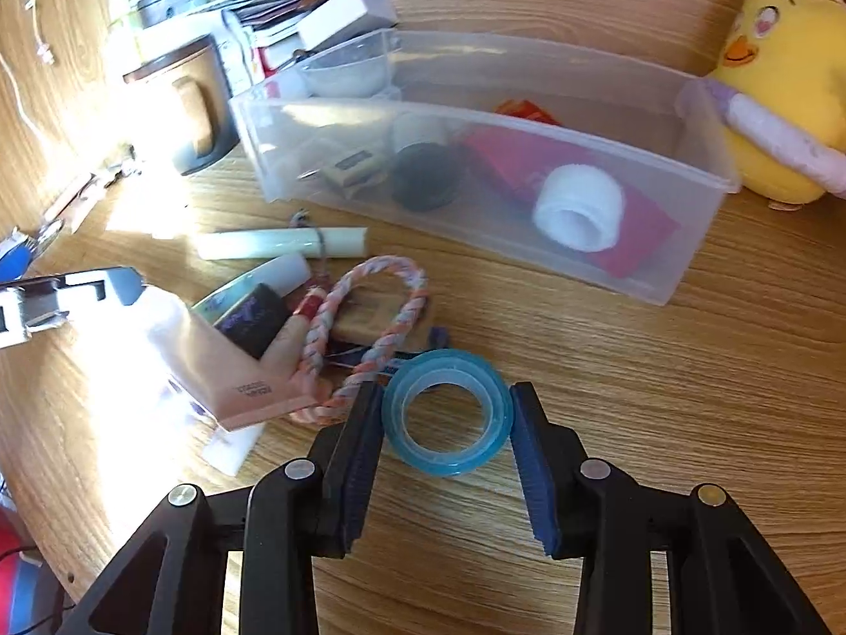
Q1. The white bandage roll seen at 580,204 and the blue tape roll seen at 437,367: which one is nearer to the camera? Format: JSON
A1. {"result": "blue tape roll"}

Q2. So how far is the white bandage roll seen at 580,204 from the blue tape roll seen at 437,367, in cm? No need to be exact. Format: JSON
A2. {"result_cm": 9}

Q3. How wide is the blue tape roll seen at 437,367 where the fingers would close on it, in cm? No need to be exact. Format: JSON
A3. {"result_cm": 4}

